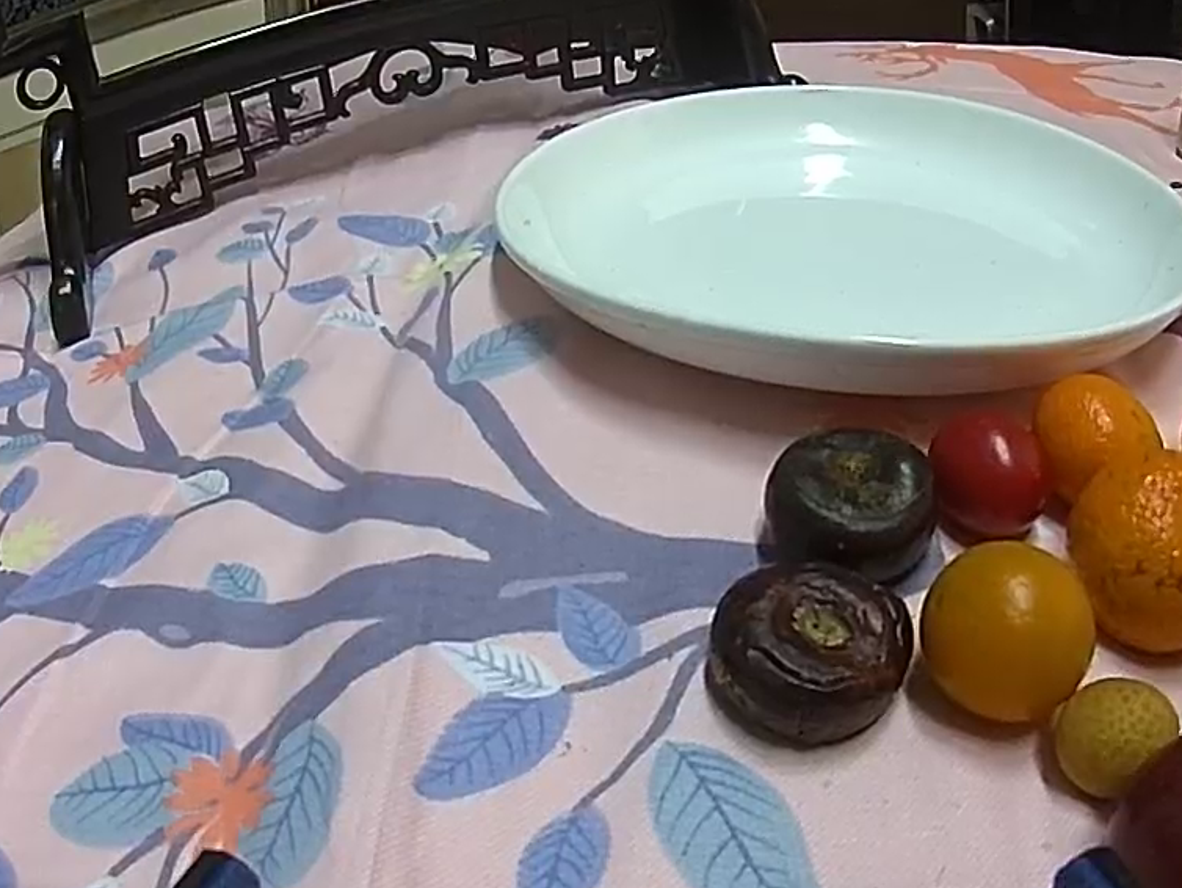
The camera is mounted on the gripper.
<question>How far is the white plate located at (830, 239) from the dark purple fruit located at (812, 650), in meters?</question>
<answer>0.216</answer>
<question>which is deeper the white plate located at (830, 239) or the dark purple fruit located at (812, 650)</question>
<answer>white plate</answer>
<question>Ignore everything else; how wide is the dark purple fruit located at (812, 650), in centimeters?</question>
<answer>4.0</answer>
